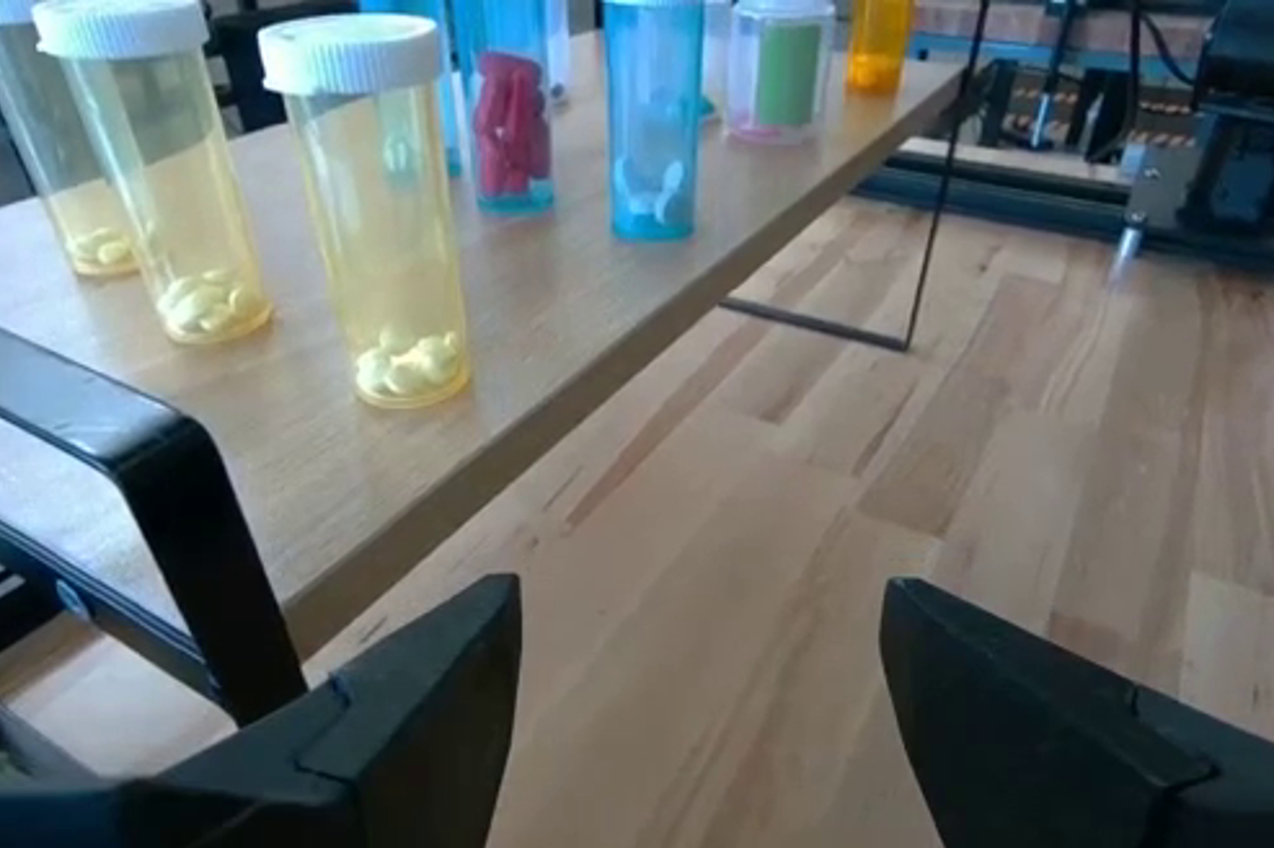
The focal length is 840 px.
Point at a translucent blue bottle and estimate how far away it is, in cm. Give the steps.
Pixel: (639, 159)
Edge pixels: (611, 120), (699, 120)
Size in the image = 699 - 611 = 88 px
Physical size ≈ 2.2 cm
Distance = focal length · physical size / size in the image = 840 · 2.2 / 88 = 21.0 cm
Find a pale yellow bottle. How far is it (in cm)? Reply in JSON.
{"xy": [352, 65], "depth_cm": 11.8}
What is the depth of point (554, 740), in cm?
26.9
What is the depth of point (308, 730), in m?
0.065
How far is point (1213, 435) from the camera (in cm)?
40.3
